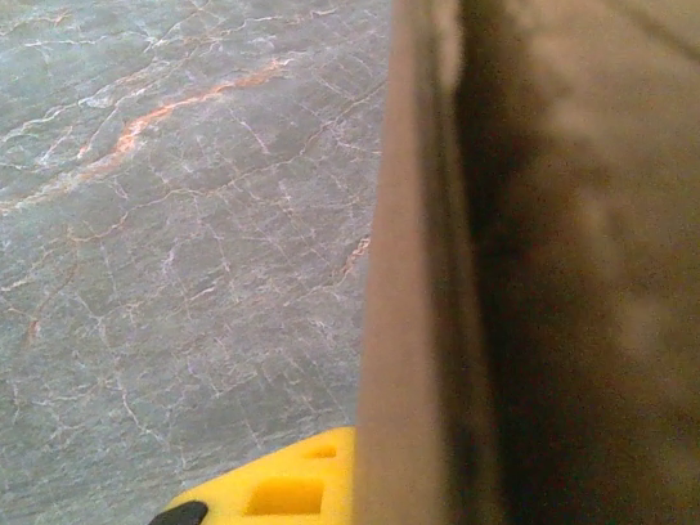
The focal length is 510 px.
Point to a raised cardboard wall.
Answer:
[574,250]

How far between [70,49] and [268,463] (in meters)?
0.236

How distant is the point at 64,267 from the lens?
6.74 inches

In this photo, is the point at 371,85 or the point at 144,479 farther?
the point at 371,85

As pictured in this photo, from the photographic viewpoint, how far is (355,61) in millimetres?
243

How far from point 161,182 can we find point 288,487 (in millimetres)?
150

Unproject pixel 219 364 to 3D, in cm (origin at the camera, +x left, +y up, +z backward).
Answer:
(4.0, -3.1, -15.6)

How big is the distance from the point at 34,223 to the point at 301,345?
0.106 m

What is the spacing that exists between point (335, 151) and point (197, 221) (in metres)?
0.063

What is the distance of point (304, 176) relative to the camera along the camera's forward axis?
0.199 m

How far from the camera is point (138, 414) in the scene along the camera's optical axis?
0.479 ft

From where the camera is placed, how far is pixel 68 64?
229mm

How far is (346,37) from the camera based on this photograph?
253 mm

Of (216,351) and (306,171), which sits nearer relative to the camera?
(216,351)

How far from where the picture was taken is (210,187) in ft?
0.637

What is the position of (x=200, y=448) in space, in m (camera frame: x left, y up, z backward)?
(0.042, -0.052, -0.142)

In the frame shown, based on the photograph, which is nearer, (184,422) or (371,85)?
(184,422)

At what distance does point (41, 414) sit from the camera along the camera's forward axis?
0.474 ft
